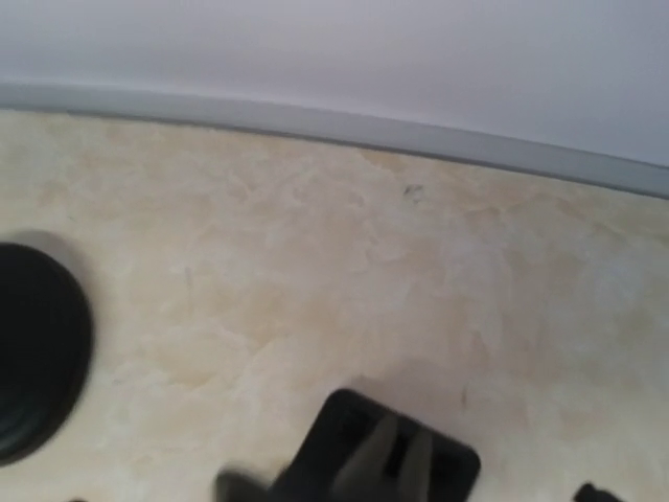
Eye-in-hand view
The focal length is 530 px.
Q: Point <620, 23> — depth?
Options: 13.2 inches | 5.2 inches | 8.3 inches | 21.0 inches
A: 8.3 inches
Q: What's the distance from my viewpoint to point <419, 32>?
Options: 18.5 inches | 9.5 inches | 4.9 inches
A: 9.5 inches
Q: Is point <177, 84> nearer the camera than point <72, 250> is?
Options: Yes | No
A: No
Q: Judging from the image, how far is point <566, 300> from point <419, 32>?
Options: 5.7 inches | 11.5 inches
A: 5.7 inches
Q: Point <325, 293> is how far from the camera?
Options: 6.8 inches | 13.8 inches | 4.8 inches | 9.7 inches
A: 9.7 inches
